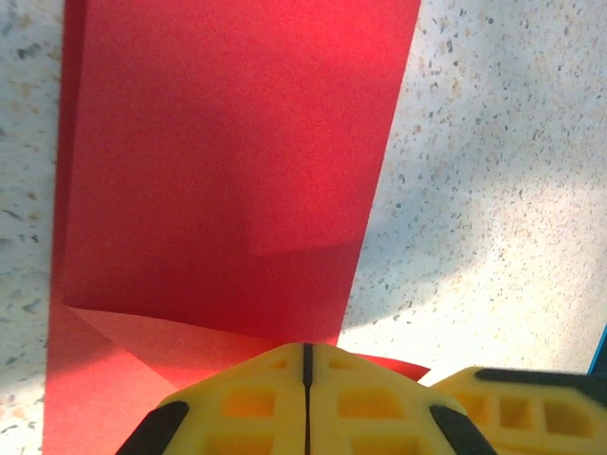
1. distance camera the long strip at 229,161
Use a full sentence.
The camera's distance to the long strip at 229,161 comes out to 9.7 centimeters.
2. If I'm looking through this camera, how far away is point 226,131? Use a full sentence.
The range from the camera to point 226,131 is 9.4 centimeters.
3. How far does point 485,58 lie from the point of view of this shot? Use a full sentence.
Relative to the camera, point 485,58 sits at a depth of 15.2 centimeters.
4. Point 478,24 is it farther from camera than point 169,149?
yes
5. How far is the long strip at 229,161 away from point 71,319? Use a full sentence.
The long strip at 229,161 and point 71,319 sit about 5.3 centimeters from each other.
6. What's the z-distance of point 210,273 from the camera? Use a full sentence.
The distance between the lens and point 210,273 is 10.2 centimeters.
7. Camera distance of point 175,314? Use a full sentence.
The camera's distance to point 175,314 comes out to 10.0 centimeters.
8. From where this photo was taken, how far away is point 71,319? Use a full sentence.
Relative to the camera, point 71,319 sits at a depth of 8.4 centimeters.
